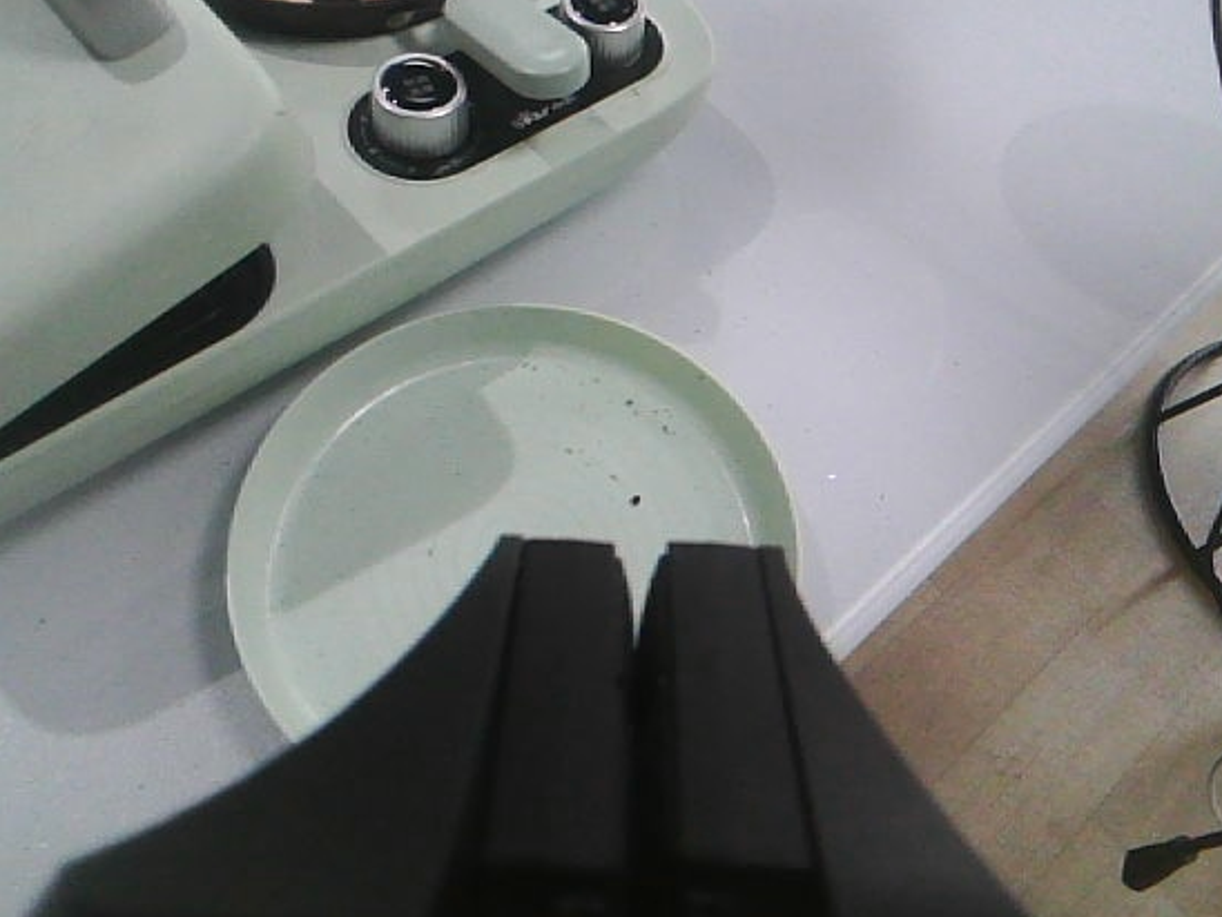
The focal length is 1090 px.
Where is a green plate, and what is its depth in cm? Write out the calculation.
Pixel: (473, 427)
Opposite edges: (229, 572), (733, 400)
Apparent span = sqrt((733 - 229)^2 + (572 - 400)^2) = 533 px
Real span: about 18.0 cm
Depth = focal length * real span / apparent span = 1090 * 18.0 / 533 = 36.8 cm
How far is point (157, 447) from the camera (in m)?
0.38
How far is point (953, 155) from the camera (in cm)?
51.3
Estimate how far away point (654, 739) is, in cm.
8.3
